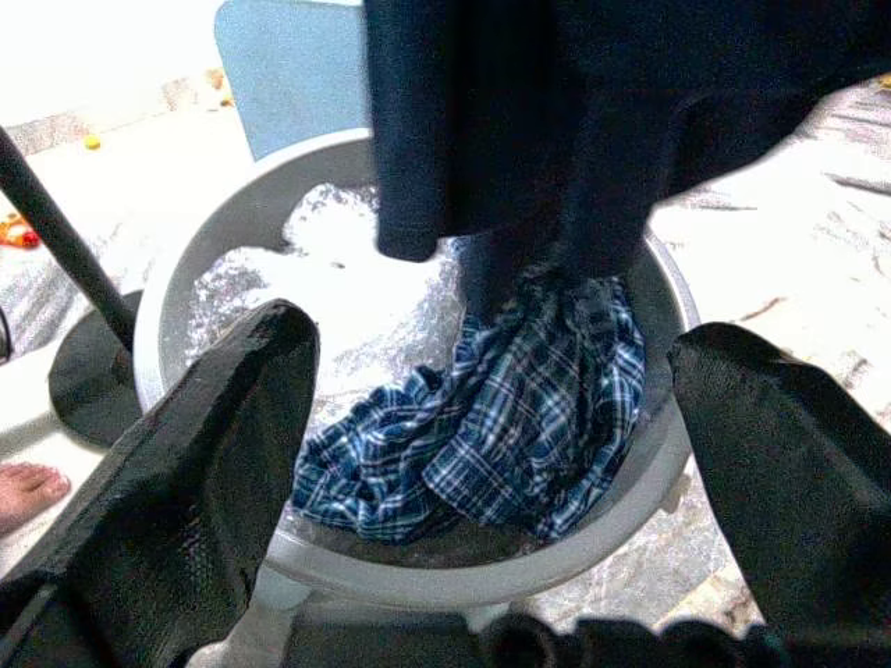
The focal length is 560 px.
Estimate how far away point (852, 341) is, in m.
1.113
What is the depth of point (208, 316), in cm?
35.4
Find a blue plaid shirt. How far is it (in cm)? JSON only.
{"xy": [515, 404], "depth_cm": 32.6}
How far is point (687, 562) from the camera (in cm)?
84.7
